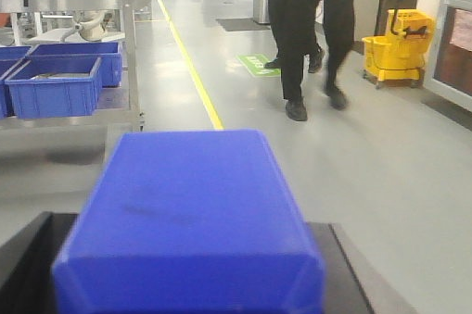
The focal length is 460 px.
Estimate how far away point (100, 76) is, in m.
2.15
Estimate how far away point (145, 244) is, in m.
0.07
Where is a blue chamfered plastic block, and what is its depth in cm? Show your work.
Location: (189, 267)
Edge pixels: (55, 261), (322, 261)
Size in the image = 322 - 55 = 267 px
Physical size ≈ 4.2 cm
Distance = focal length · physical size / size in the image = 460 · 4.2 / 267 = 7.2 cm
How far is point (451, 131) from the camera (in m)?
2.54
